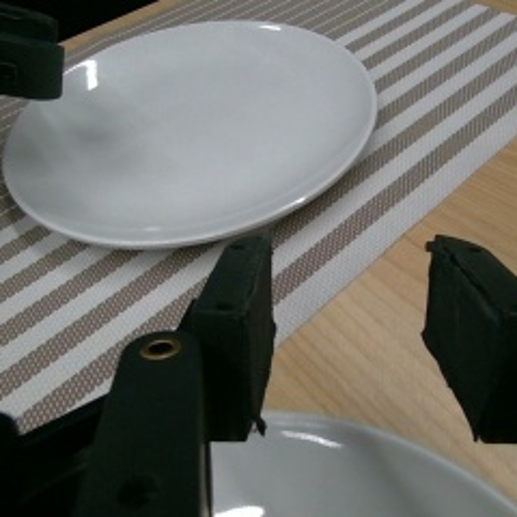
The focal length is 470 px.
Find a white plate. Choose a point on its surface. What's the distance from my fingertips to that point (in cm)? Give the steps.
Where the fingertips would meet: at (350, 285), depth: about 11.2 cm
White plate: at (192, 119), depth: about 27.2 cm
Ahead = object depth - fingertip depth = 27.2 - 11.2 = 16.0 cm
Right of the fingertips: about -7.9 cm
Down from the fingertips: about -8.7 cm
Straight-line distance = sqrt(ahead^2 + right^2 + down^2) = sqrt(16.0^2 + (-7.9)^2 + (-8.7)^2) = 19.9 cm
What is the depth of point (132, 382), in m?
0.065
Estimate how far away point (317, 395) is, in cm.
16.7
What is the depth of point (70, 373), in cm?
18.0
